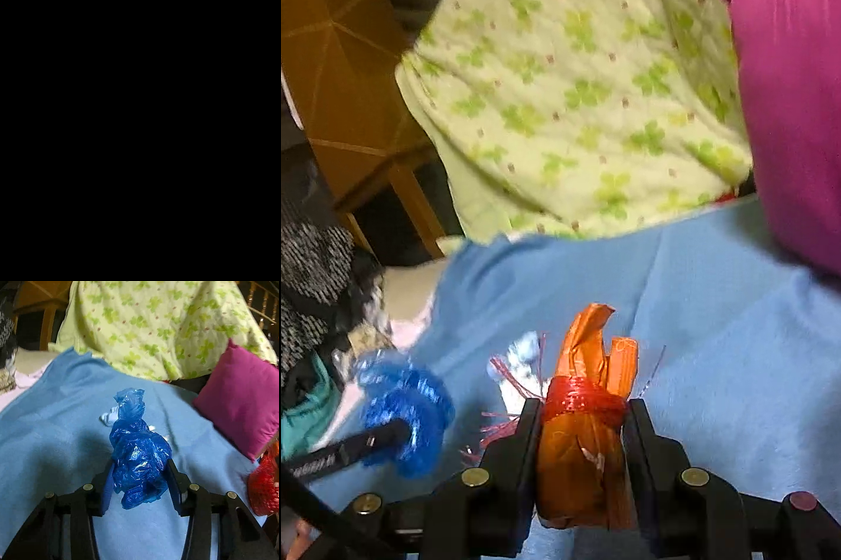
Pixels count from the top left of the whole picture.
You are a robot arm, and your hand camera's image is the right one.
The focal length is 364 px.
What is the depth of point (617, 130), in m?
0.854
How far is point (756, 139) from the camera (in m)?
0.333
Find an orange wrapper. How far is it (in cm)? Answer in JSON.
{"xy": [583, 462], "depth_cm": 9.6}
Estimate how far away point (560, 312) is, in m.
0.538
